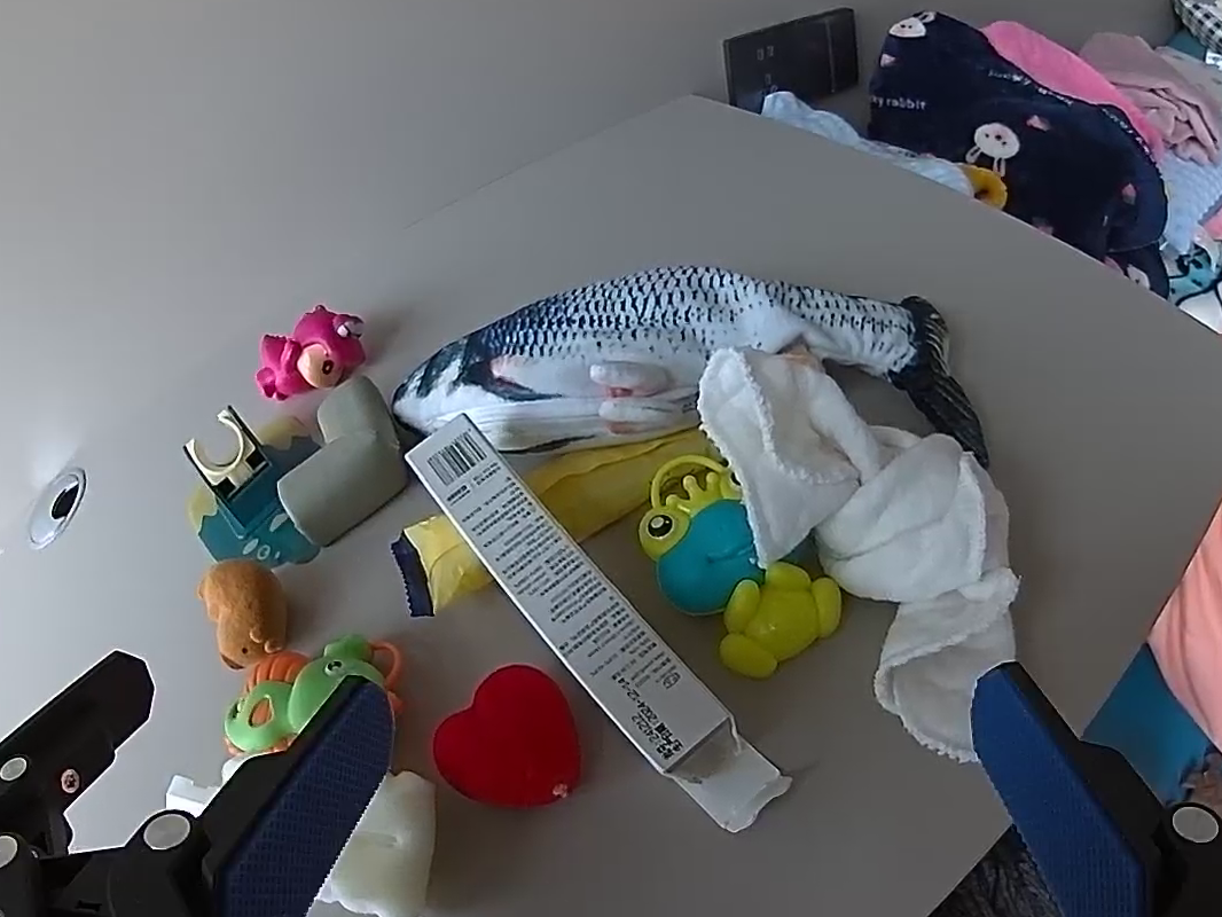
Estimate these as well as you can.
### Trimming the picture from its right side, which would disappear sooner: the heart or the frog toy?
The frog toy.

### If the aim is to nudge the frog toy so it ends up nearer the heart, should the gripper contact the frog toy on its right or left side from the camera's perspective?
Right.

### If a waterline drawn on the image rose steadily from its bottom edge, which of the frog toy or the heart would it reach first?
The heart.

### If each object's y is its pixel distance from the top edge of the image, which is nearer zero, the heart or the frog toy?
The frog toy.

